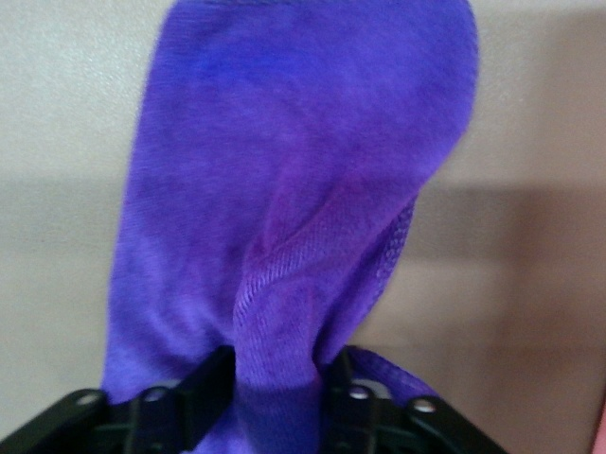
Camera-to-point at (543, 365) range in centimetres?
15.7

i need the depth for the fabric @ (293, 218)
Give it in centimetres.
12.7

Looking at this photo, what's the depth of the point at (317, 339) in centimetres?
12.9

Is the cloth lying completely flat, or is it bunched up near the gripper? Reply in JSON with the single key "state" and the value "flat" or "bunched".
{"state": "bunched"}

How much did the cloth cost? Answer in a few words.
Can't tell from the photo.

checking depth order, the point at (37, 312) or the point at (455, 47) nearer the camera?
point at (455, 47)

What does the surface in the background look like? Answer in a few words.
A plain, pale beige surface with shadows.

